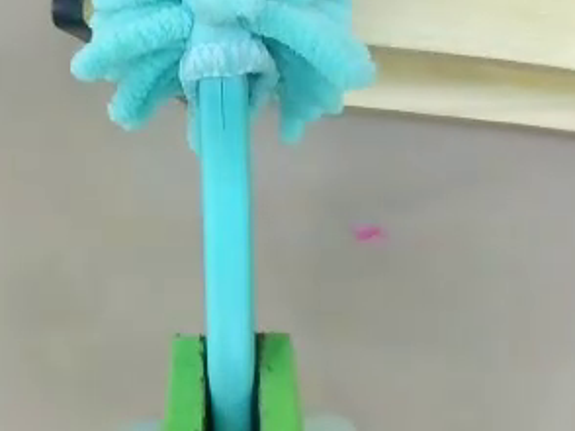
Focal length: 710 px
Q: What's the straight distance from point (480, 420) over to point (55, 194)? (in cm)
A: roughly 41.5 cm
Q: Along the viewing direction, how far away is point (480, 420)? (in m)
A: Approximately 0.580 m.
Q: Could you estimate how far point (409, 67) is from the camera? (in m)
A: Somewhere near 0.407 m.
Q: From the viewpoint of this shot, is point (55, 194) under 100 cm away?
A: Yes.
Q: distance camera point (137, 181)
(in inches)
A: I'd say 22.8 in.
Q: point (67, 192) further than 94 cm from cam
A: No.
